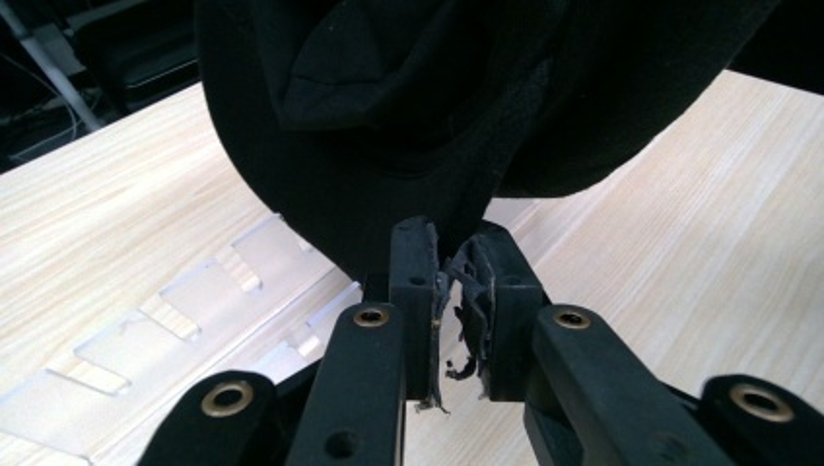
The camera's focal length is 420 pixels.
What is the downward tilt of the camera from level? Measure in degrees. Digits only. 50
